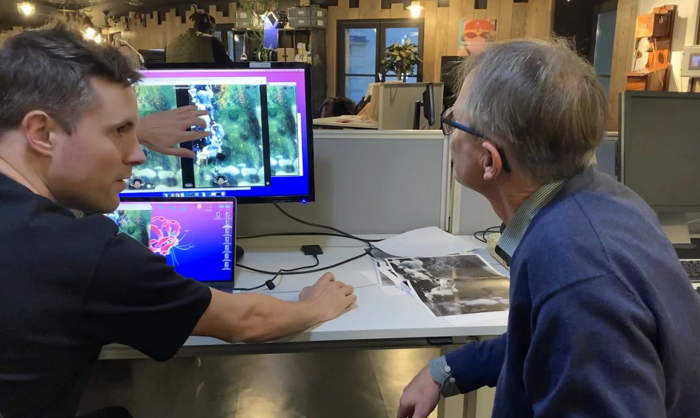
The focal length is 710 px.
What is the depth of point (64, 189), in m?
1.22
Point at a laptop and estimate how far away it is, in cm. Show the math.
Location: (185, 235)
Edges: (119, 207), (234, 256)
Size in the image = √((234 - 119)² + (256 - 207)²) = 125 px
Real size ≈ 29.3 cm
Depth = focal length × real size / size in the image = 710 × 29.3 / 125 = 166.4 cm
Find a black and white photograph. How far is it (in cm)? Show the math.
Location: (454, 284)
Edges: (390, 266), (509, 296)
Size in the image = √((509 - 390)² + (296 - 266)²) = 123 px
Real size ≈ 28.5 cm
Depth = focal length × real size / size in the image = 710 × 28.5 / 123 = 164.5 cm
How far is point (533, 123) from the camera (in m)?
1.17
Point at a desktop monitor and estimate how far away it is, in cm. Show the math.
Location: (237, 130)
Edges: (145, 150), (310, 126)
Size in the image = √((310 - 145)² + (150 - 126)²) = 167 px
Real size ≈ 42.5 cm
Depth = focal length × real size / size in the image = 710 × 42.5 / 167 = 180.7 cm
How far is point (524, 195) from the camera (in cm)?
124.1
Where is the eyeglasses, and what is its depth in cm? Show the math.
Location: (455, 125)
Edges: (440, 114), (509, 164)
Size in the image = √((509 - 440)² + (164 - 114)²) = 85 px
Real size ≈ 16.1 cm
Depth = focal length × real size / size in the image = 710 × 16.1 / 85 = 134.5 cm
